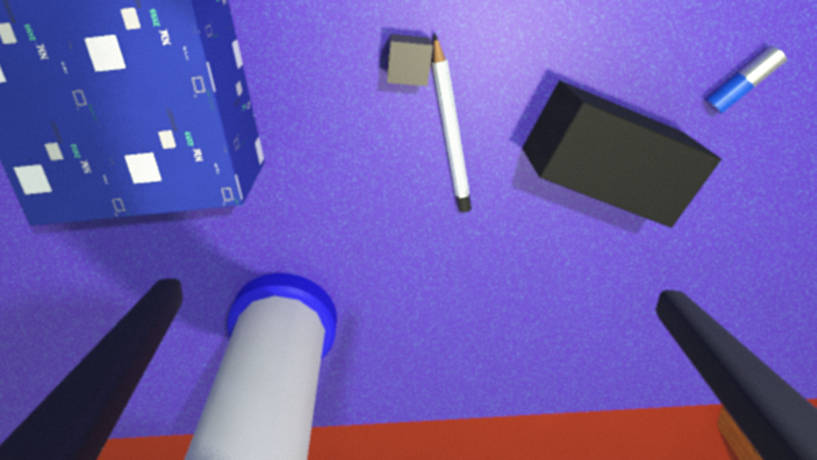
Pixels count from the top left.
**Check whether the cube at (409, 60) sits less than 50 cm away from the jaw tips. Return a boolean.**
True

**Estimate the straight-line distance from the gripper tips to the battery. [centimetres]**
35.4

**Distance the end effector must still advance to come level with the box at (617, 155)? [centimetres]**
22.8

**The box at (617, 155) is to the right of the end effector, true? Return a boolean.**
True

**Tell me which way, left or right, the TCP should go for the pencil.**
right

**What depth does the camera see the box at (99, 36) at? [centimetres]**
29.3

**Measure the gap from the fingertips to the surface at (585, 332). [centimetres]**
41.2

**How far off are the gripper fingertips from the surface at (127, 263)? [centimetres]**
40.0

